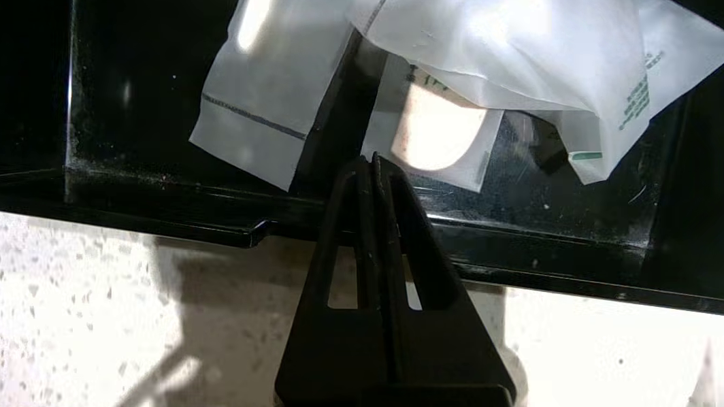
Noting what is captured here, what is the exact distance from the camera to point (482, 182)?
5.57 inches

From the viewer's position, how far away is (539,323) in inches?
6.09

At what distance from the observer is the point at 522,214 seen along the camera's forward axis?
0.475 feet

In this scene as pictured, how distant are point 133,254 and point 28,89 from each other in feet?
0.200

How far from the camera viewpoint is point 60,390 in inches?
6.05

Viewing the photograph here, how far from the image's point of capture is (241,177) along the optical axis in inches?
5.50

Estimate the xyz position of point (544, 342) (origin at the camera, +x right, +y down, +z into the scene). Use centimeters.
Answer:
(6.2, 4.8, 15.5)

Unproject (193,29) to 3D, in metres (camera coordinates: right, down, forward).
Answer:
(-0.054, -0.056, 0.136)

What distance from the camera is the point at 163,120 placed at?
0.458ft

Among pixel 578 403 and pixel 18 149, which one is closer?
pixel 18 149

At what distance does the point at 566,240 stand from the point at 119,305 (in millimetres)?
153

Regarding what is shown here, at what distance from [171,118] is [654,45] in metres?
0.143

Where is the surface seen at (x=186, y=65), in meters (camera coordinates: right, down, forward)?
(-0.057, -0.045, 0.138)

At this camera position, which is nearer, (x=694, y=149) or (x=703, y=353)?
(x=694, y=149)

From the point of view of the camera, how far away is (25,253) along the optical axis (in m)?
0.148

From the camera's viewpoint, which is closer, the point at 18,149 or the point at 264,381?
the point at 18,149

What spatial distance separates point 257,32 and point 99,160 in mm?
70

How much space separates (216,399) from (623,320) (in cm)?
14.4

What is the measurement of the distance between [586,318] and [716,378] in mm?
46

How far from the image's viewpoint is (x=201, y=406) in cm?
15.5

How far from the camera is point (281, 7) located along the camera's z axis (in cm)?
12.1
